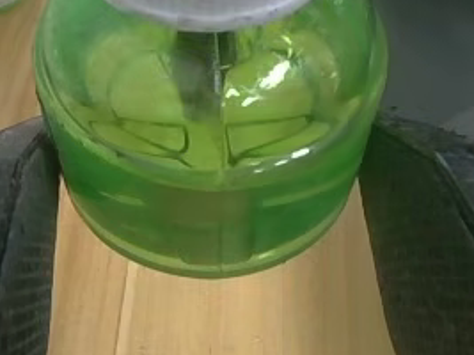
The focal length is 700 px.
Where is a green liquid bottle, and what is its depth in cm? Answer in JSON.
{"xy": [210, 148], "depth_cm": 7.6}
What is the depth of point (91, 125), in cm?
7.9
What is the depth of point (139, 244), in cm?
8.8
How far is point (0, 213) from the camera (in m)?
0.070
